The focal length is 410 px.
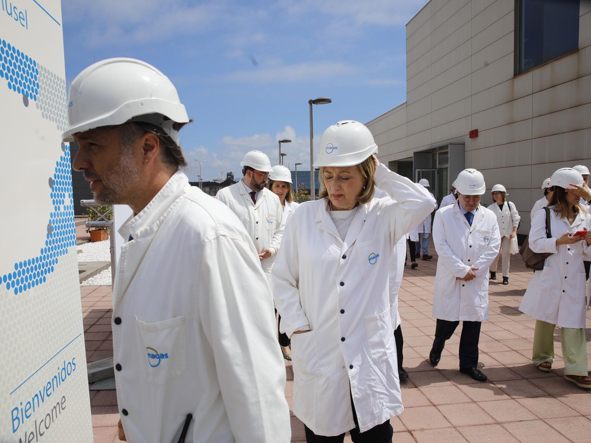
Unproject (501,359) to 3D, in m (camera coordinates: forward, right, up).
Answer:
(4.75, 2.35, -1.57)

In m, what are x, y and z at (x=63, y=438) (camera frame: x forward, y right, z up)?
(2.12, -1.19, -1.12)

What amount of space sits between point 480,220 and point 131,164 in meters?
4.09

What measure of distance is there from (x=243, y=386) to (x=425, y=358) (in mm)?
4088

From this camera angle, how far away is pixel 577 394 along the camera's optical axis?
12.8ft

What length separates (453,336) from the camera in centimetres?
552

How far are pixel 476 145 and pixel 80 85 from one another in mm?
15506

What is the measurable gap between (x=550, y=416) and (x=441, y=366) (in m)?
1.21

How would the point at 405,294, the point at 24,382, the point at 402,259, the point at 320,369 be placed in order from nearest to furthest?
the point at 24,382, the point at 320,369, the point at 402,259, the point at 405,294

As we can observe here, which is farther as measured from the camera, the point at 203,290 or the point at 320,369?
the point at 320,369

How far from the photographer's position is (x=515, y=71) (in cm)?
1277

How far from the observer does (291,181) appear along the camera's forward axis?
20.9ft

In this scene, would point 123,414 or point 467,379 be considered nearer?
point 123,414

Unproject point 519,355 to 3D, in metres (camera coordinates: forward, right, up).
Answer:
(4.84, 2.60, -1.56)

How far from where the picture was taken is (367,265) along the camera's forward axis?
8.01 feet

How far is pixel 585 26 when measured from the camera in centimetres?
995

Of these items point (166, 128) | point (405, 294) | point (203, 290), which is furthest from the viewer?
point (405, 294)

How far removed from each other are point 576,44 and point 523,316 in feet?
26.3

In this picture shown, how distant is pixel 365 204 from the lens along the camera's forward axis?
2.62 m

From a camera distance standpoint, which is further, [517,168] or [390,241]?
[517,168]

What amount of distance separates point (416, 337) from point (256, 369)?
4.68 metres

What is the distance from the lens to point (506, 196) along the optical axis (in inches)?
533

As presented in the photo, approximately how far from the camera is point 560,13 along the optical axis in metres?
11.0
